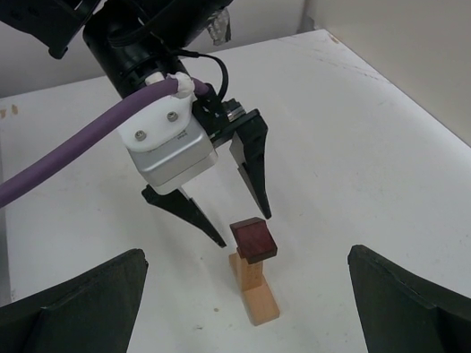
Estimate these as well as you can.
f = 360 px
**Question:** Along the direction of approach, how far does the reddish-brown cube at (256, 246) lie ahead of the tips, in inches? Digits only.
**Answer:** 4.0

